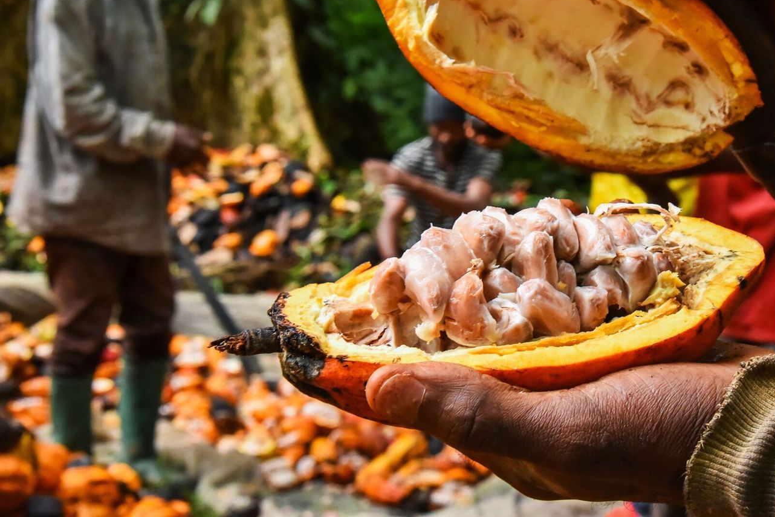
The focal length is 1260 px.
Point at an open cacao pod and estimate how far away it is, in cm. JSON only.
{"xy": [535, 353], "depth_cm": 41.6}
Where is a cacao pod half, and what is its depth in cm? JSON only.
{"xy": [528, 358], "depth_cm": 41.4}
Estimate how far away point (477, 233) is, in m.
0.44
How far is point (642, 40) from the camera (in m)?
0.47
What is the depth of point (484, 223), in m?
0.44
